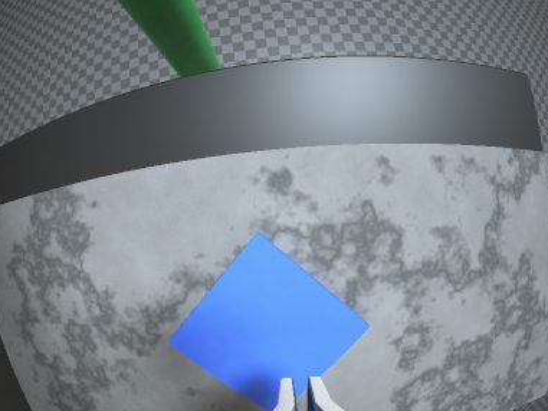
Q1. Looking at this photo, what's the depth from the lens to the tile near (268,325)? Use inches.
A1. 6.5 in

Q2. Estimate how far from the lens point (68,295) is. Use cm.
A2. 17.2 cm

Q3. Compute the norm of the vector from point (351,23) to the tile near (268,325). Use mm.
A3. 984 mm

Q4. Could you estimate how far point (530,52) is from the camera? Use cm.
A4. 84.9 cm

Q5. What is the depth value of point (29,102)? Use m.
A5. 0.839 m

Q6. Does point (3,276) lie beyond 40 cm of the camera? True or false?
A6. False

